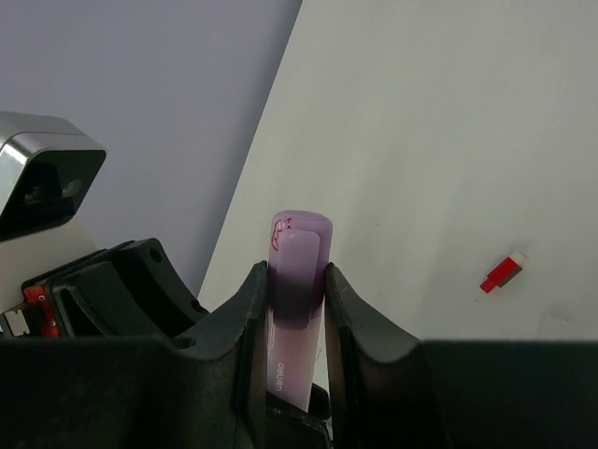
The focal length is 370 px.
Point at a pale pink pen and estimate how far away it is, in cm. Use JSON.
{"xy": [300, 234], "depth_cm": 13.5}
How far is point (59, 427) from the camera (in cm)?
2.9
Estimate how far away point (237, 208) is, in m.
0.61
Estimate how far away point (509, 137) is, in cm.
33.2
